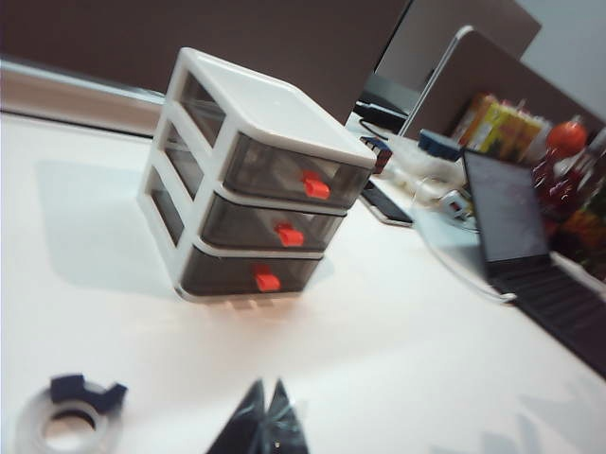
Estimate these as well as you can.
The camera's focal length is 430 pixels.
- sensor-to-spot at pixel (542, 277) distance (millimetres): 767
- the spot at pixel (490, 42) depth estimate (millimetres): 973
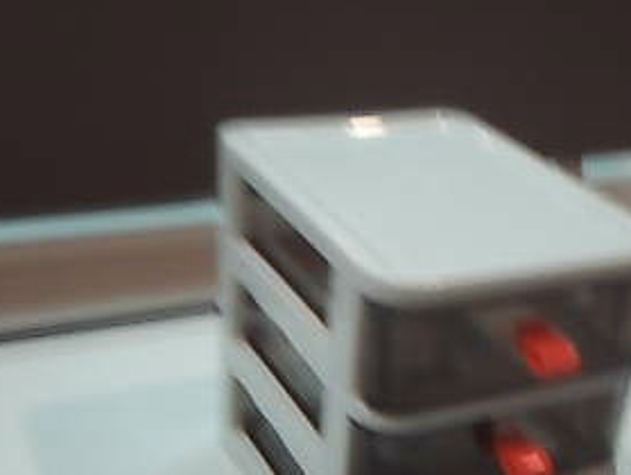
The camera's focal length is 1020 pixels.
- sensor-to-spot at pixel (268, 195) distance (millimetres): 397
- the spot at pixel (625, 351) depth estimate (millimetres): 375
